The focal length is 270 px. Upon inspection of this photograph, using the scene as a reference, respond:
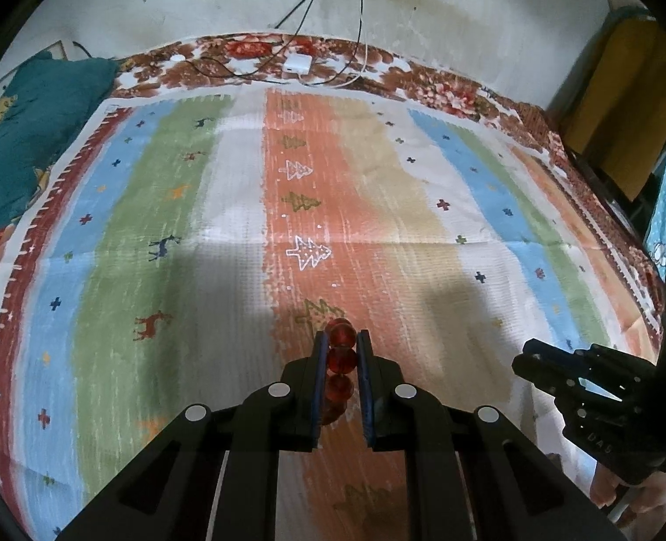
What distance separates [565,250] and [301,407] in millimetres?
560

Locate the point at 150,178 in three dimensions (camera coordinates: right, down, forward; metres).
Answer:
(-0.231, -0.117, 0.269)

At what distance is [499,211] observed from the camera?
374 mm

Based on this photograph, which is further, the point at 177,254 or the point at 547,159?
the point at 547,159

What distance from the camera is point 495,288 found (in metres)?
0.277

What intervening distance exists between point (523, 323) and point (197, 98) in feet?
2.153

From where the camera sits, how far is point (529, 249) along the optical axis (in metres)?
0.339

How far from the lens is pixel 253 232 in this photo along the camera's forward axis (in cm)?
25.2

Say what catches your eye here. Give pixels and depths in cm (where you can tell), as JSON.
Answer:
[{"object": "striped sheet", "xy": [231, 196], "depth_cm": 27.5}, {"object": "charger", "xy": [298, 64], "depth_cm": 55.8}, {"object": "stained plaster wall", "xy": [447, 37]}]

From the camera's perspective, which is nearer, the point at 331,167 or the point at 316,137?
the point at 331,167

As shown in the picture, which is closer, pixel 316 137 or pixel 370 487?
pixel 370 487

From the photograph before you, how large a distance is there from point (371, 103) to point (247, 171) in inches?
14.63

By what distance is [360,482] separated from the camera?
14.6cm

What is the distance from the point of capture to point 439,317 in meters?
0.241

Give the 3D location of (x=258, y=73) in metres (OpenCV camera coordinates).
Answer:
(-0.186, -0.480, 0.514)

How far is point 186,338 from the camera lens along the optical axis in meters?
0.182

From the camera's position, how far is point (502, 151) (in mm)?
572

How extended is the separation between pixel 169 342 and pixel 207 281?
6.2 cm
